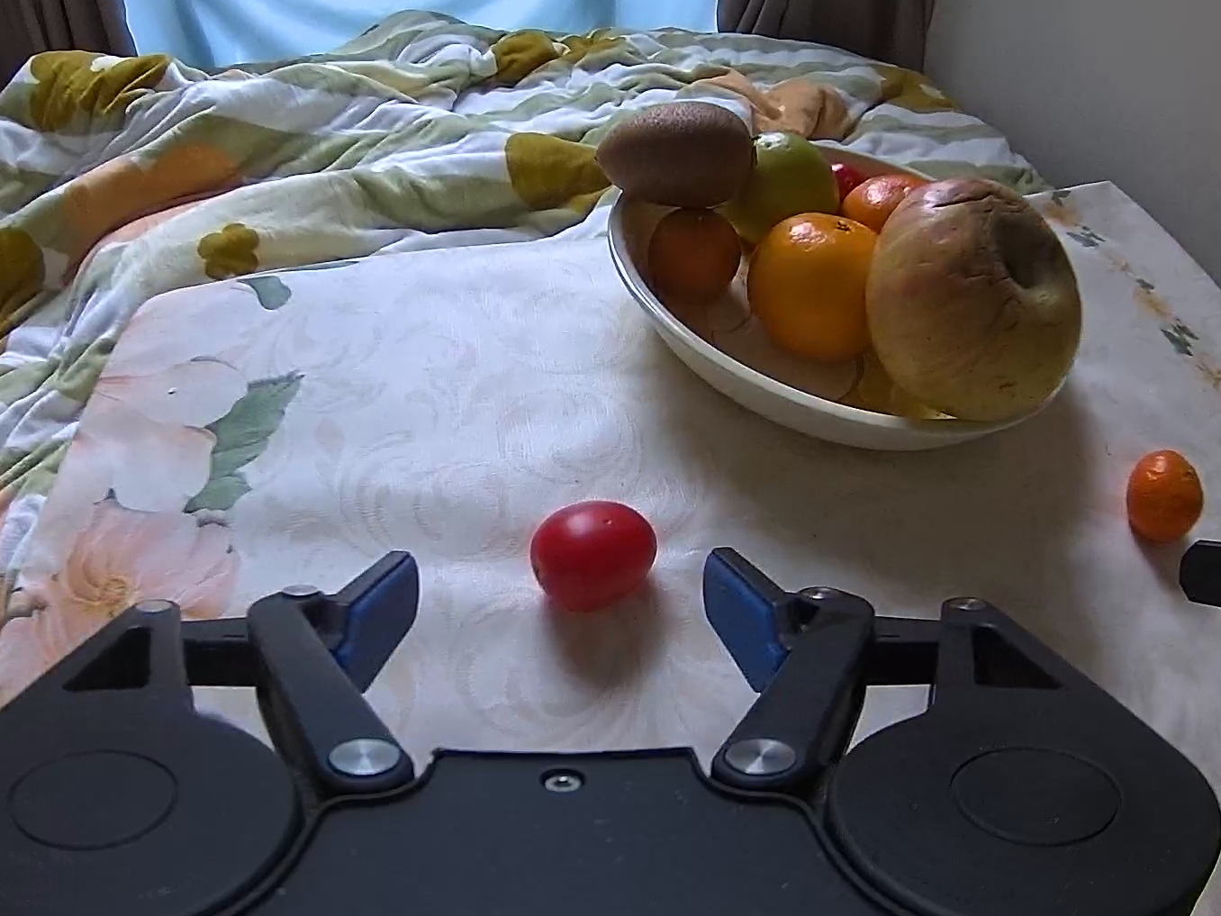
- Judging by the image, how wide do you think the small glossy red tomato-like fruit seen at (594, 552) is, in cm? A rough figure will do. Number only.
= 3
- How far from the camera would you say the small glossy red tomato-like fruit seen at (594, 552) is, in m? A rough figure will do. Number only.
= 0.17
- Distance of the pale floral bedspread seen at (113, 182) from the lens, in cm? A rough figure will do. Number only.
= 63
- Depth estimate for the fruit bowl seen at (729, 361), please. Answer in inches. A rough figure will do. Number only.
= 8
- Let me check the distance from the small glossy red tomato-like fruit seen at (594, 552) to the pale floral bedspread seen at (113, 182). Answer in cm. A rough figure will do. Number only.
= 77
